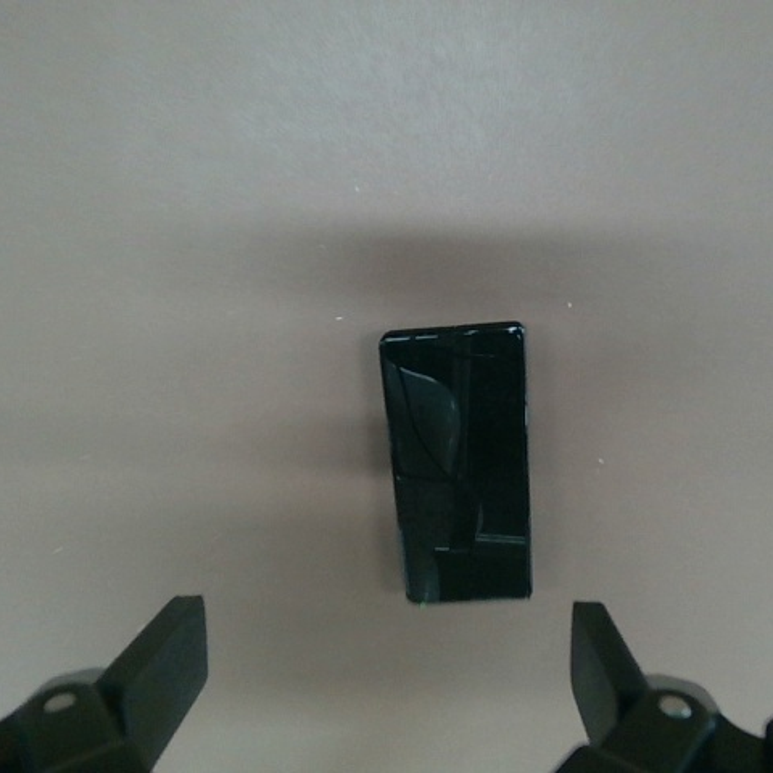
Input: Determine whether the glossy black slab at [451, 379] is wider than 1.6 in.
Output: yes
